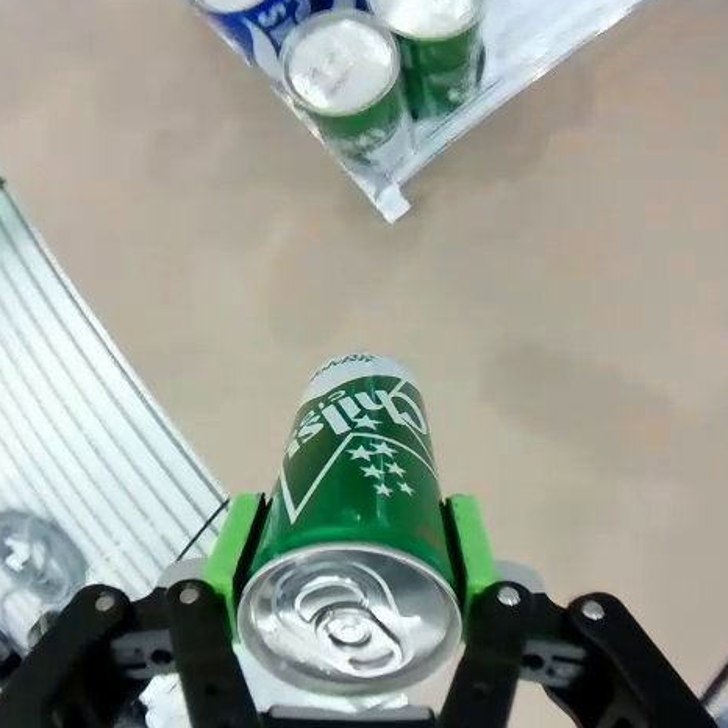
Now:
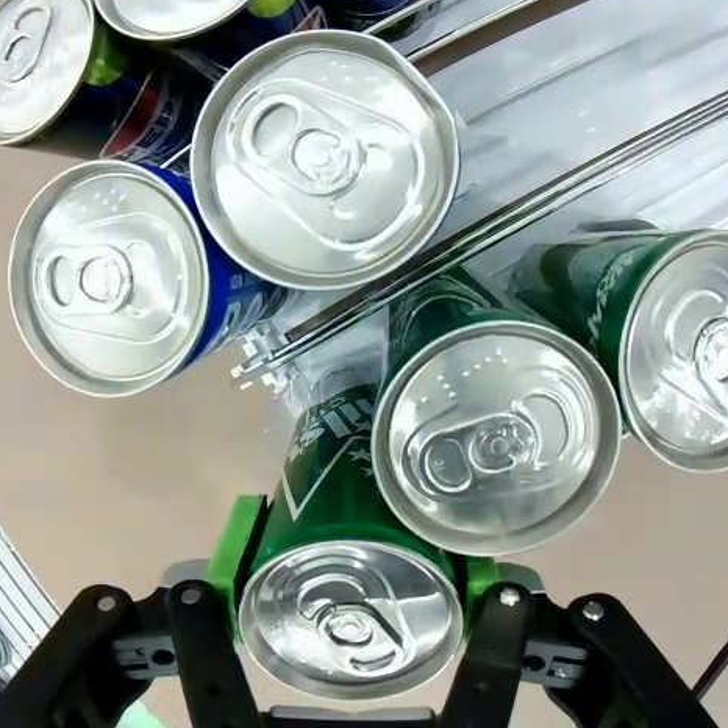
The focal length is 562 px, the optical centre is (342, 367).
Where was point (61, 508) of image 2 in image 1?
[161, 298]
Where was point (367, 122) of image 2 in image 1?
out of view
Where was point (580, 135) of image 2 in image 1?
out of view
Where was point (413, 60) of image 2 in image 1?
out of view
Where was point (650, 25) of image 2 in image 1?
out of view
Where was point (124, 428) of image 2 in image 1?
[216, 211]
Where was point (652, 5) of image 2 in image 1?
out of view
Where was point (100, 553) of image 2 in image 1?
[193, 330]
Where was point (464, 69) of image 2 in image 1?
out of view
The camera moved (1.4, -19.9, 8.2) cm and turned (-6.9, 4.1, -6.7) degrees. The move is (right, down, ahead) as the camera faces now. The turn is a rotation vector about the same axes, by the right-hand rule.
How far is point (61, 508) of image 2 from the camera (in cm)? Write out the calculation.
Same point in image 1: (161, 298)
Lens distortion: too large to triangulate
Depth by eye ≈ 29.9 cm
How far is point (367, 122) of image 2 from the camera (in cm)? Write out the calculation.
Same point in image 1: out of view, so can't triangulate
Depth by eye ≈ 9.7 cm
